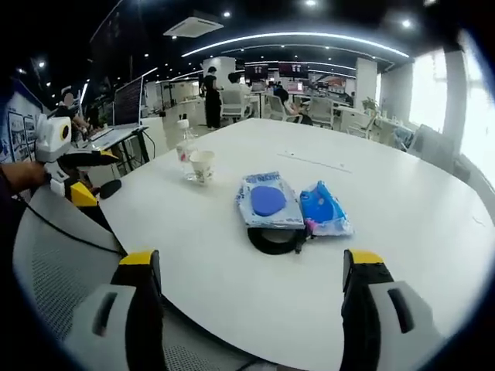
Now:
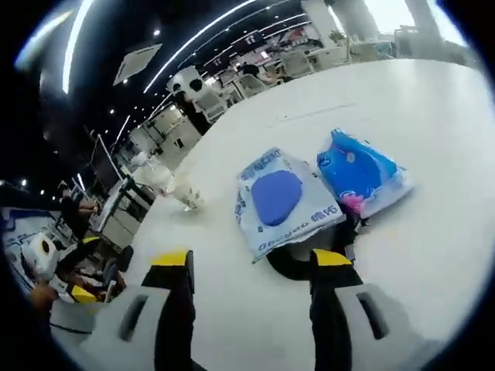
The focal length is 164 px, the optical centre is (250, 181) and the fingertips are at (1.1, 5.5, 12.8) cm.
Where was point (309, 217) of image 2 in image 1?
[285, 218]
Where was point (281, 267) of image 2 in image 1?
[255, 239]
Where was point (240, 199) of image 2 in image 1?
[241, 192]
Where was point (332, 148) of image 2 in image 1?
[313, 191]
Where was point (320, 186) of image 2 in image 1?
[297, 207]
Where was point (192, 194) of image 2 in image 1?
[207, 171]
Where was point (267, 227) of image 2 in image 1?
[257, 215]
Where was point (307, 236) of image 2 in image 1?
[279, 226]
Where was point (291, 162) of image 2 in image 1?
[284, 187]
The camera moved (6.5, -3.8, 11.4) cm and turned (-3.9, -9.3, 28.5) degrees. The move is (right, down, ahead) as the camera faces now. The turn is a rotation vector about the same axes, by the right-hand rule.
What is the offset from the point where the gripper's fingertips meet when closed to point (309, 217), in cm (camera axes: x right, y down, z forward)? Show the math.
Same point in image 1: (285, 218)
Lens distortion: small
With the camera's turn undone = (285, 218) rotated by (3.9, 9.3, -28.5) degrees = (324, 180)
Parallax in y = 180 - 217 = -37 px
Pixels from centre = 180 - 181 = -1 px
Depth = (focal length * move down - pixels from centre * move ahead) / parallax = (164 * (-3.8) - (-1) * 11.4) / (-37) = (-623.2 - (-11.4)) / (-37) = -611.8 / (-37) = 16.5 cm
Right of the camera ~ 6.4 cm
Down from the camera ~ 3.8 cm
From the fingertips = (right, down, depth) - fingertips = (6.4, 3.8, 16.5) - (1.1, 5.5, 12.8) = (5.3, -1.7, 3.7) cm
Is that point where the fingertips would close? no
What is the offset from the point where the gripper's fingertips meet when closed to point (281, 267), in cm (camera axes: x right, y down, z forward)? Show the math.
Same point in image 1: (255, 239)
Lens distortion: too large to triangulate
Depth ~ 16.6 cm
Right of the camera ~ 3.5 cm
Down from the camera ~ 9.7 cm
From the fingertips = (right, down, depth) - fingertips = (3.5, 9.7, 16.6) - (1.1, 5.5, 12.8) = (2.4, 4.2, 3.8) cm
Is that point where the fingertips would close? no
